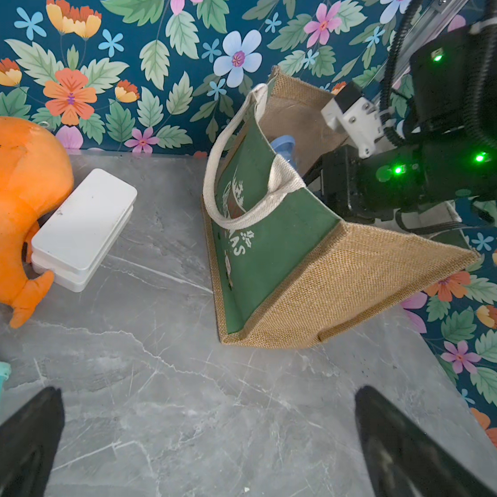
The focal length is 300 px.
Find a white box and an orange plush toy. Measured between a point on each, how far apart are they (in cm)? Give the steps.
White box: pixel (75, 238), depth ≈ 33.7 cm
Orange plush toy: pixel (10, 162), depth ≈ 31.6 cm
Offset across the image ≈ 9.6 cm
Depth offset = 33.7 - 31.6 = 2.1 cm
Straight-line distance = sqrt(offset across the image^2 + depth offset^2) = sqrt(9.6^2 + 2.1^2) = 9.8 cm
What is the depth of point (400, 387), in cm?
48.8
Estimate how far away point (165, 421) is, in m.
0.324
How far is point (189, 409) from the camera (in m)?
0.341
